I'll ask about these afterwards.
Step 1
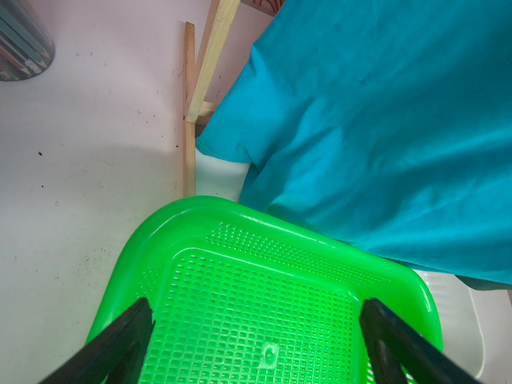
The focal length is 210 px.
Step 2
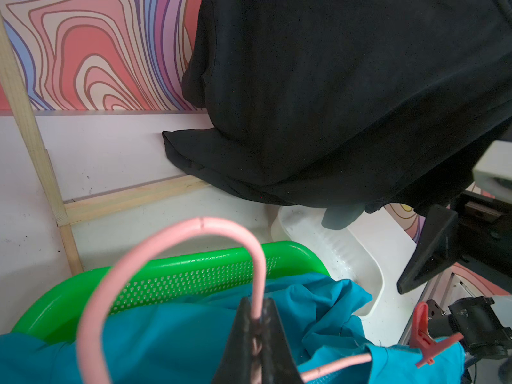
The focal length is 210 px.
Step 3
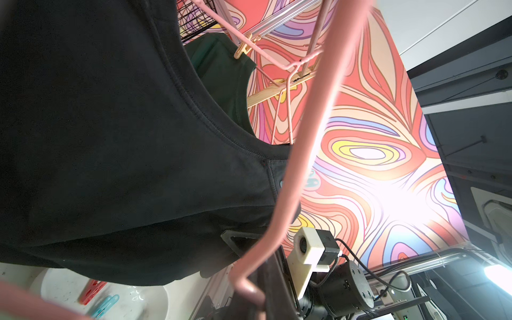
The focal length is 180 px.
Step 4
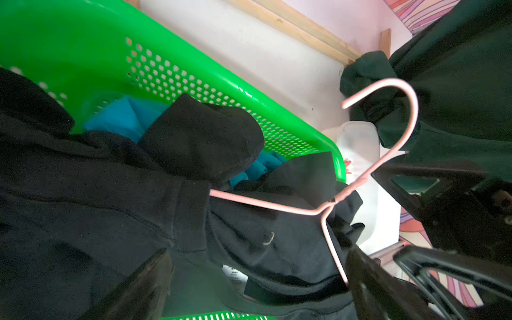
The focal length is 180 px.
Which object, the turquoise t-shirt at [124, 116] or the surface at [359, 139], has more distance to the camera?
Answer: the surface at [359, 139]
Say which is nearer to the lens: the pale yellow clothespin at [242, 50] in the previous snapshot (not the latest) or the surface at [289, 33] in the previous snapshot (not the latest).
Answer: the pale yellow clothespin at [242, 50] in the previous snapshot (not the latest)
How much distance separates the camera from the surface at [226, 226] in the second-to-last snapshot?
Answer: around 28.5 cm
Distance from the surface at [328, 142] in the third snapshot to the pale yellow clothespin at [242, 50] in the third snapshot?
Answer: around 45.9 cm
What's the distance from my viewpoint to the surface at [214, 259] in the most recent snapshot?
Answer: around 14.3 cm
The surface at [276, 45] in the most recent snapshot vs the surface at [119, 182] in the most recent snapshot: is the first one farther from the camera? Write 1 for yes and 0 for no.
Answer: 1
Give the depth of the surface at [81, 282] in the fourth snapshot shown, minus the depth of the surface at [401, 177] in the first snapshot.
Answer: -4.0 cm
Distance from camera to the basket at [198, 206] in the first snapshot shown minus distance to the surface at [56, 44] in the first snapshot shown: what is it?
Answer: around -6.7 cm
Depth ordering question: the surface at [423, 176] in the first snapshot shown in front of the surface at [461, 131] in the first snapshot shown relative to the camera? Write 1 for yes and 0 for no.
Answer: 0
